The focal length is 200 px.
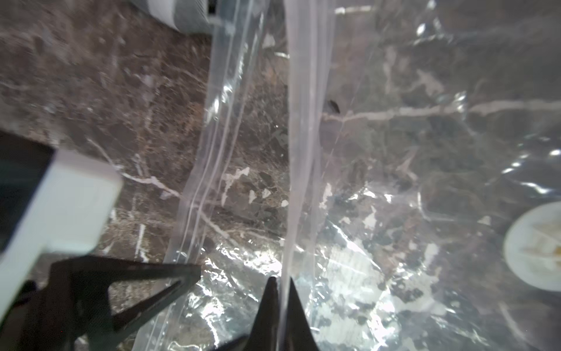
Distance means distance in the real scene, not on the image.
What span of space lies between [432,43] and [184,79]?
0.180m

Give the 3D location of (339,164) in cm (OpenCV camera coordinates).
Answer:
(4.6, -0.8, 14.7)

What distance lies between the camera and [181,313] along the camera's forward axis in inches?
8.28

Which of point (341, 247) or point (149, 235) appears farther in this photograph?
point (149, 235)

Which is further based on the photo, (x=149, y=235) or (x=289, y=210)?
(x=149, y=235)

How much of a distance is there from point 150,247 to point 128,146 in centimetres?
9.8

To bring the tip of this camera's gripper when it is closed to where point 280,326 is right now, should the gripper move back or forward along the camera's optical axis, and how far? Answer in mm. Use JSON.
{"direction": "back", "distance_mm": 24}

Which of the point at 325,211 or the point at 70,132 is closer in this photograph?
the point at 325,211

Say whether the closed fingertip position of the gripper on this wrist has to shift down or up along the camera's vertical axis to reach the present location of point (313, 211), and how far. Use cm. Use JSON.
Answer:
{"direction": "up", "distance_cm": 2.5}

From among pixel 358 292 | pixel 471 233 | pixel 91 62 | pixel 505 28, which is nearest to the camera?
pixel 505 28

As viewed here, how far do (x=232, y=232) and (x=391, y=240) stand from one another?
13.0 centimetres

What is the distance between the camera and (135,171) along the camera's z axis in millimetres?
193

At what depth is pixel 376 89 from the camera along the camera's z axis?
0.437 ft

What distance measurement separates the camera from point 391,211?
14.4 centimetres

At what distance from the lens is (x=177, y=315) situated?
0.696 ft

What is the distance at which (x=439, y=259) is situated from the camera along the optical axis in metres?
0.142

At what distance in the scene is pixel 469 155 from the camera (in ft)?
0.417

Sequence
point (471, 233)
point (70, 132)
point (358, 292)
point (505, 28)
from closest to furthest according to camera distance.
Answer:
point (505, 28)
point (471, 233)
point (358, 292)
point (70, 132)

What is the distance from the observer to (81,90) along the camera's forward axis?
0.632 ft

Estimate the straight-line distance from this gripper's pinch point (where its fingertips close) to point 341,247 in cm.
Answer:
8.0

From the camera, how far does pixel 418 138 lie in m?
0.132

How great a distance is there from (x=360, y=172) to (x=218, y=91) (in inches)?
4.95

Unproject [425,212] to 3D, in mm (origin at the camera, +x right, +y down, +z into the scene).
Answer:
(104, 24, 139)

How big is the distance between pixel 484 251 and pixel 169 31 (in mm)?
281

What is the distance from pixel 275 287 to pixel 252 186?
0.092 metres

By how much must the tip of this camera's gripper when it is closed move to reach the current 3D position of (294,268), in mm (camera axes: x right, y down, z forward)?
(14, 24, 75)

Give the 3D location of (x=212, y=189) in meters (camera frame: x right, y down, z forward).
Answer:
(-0.058, 0.011, 0.176)
